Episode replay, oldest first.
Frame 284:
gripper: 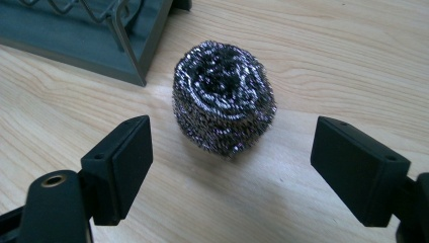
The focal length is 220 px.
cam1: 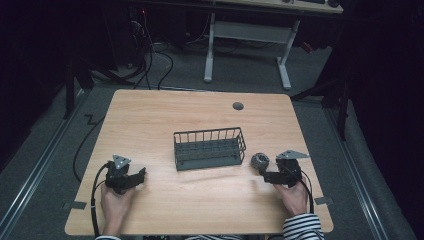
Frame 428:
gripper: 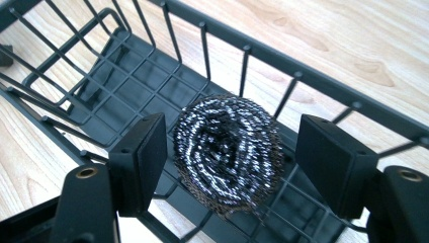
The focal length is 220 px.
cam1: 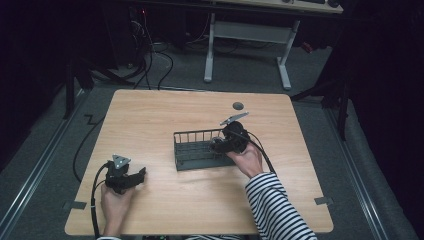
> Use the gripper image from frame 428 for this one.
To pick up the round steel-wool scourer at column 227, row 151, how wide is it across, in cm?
4.7
